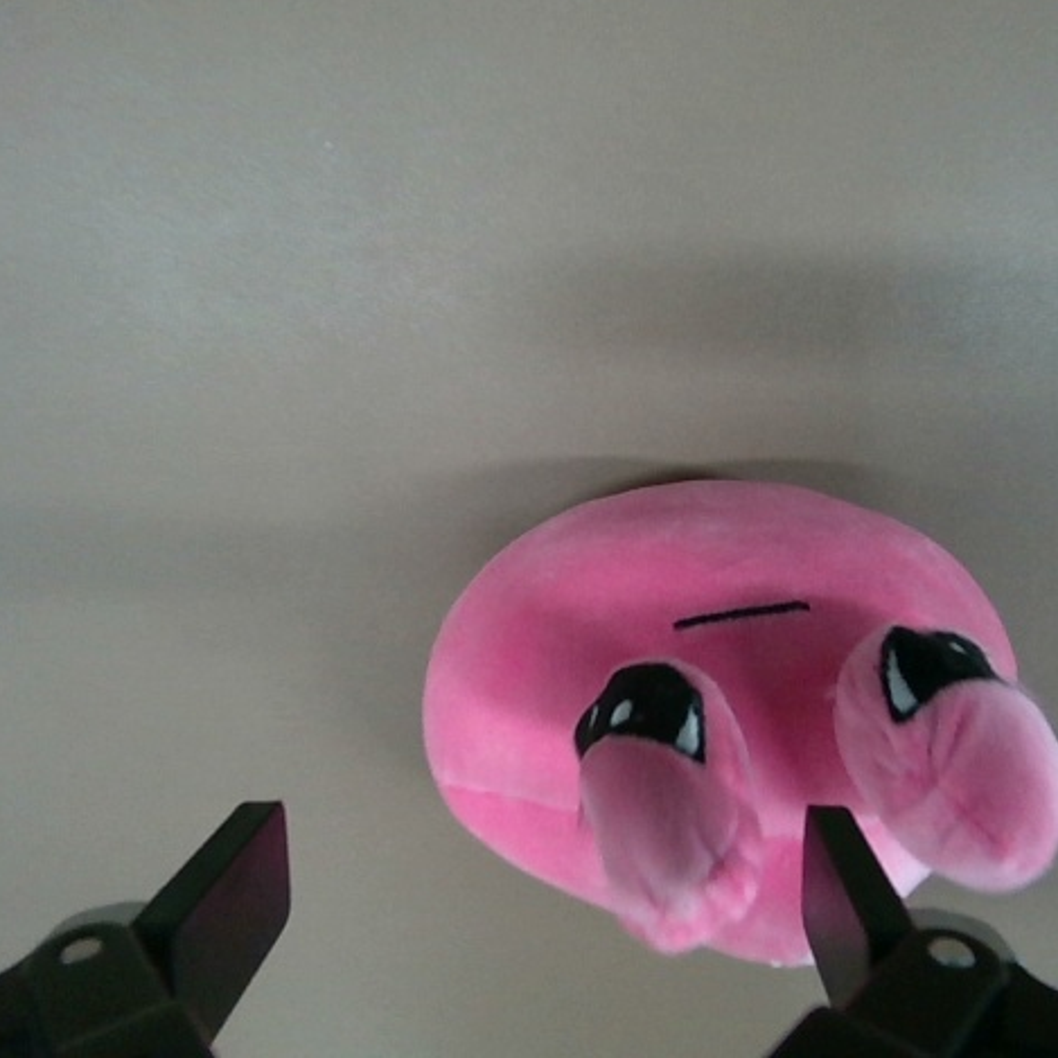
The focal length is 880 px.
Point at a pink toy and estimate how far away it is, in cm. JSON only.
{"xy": [655, 732], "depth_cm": 17.9}
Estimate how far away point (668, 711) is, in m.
0.183
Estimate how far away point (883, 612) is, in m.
0.223
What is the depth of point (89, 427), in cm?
31.9
